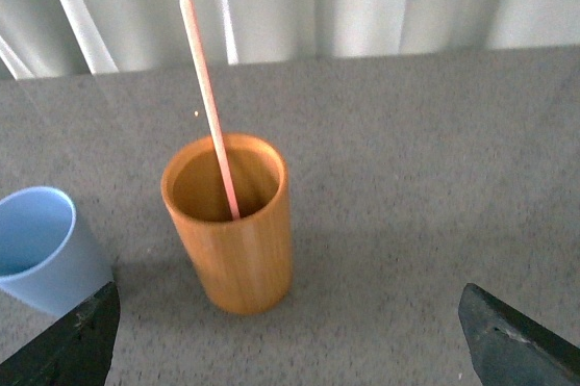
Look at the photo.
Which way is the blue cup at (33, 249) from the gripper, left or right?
I'd say left.
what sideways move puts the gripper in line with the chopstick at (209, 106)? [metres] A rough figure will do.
Estimate: 0.03 m to the left.
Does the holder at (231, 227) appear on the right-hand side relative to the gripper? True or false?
False.
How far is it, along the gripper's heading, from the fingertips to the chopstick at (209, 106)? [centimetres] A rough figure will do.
Roughly 18 cm ahead of the tips.
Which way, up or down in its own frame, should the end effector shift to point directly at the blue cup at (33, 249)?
You'd move down.
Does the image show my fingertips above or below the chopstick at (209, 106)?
In the image, the fingertips are below the chopstick at (209, 106).
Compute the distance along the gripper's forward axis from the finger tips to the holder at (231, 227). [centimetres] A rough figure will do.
Roughly 12 cm ahead of the tips.
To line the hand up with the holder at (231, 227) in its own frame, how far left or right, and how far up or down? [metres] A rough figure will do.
It's 0.02 m to the left and 0.06 m down in the gripper's frame.
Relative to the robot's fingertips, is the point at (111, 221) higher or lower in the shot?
The point at (111, 221) is higher in the shot.
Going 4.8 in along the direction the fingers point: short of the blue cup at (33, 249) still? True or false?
True.
